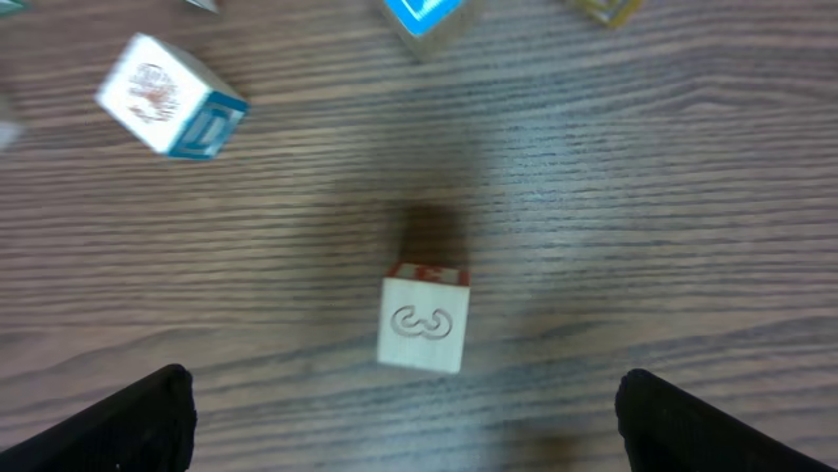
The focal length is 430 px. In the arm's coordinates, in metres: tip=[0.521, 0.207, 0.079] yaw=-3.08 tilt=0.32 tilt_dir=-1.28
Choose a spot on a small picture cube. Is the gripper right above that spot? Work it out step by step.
Small picture cube: at (164, 96)
Spot straight below the gripper: (426, 321)
Gap right in the picture ≈ -0.091 m
Gap up in the picture ≈ 0.075 m
Picture right, in the arm's axes = (cos(yaw), sin(yaw)) = (cos(-3.08), sin(-3.08)) = (-0.998, -0.062)
Picture up, in the arm's axes = (-sin(yaw), cos(yaw)) = (0.062, -0.998)
Move = gap right × picture right + gap up × picture up = -0.091 × (-0.998, -0.062) + 0.075 × (0.062, -0.998) = (0.095, -0.069) m
Target = tip + move = (0.521, 0.207) + (0.095, -0.069) = (0.616, 0.138) m
Distance to move = √(0.095² + (-0.069)²) = 0.117 m
Lined up (within 0.02 m)? 0.117 ≥ 0.02, so no
